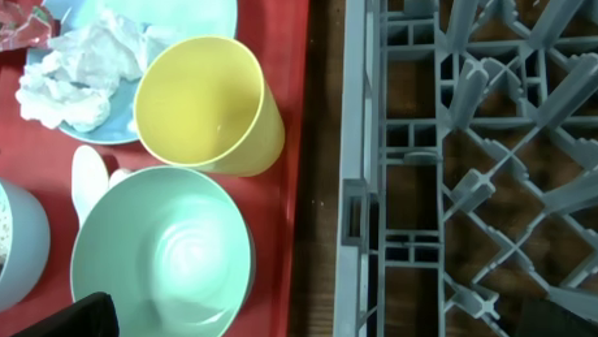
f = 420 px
From the viewpoint of this photo, pixel (432,288) is 0.261 m away.
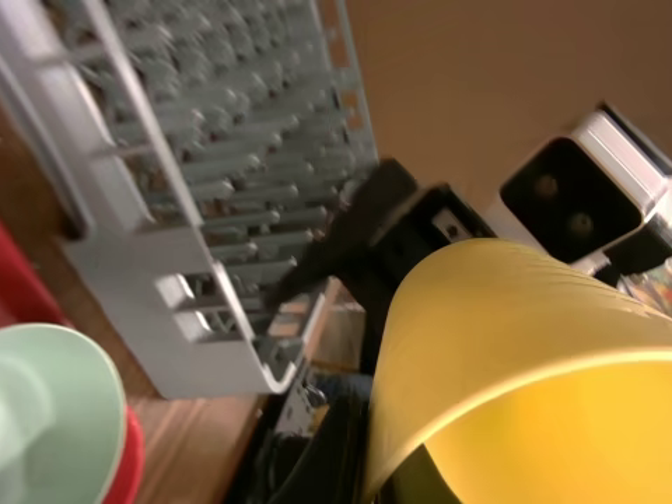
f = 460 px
From the viewpoint of this photo, pixel (602,408) is 0.115 m away.
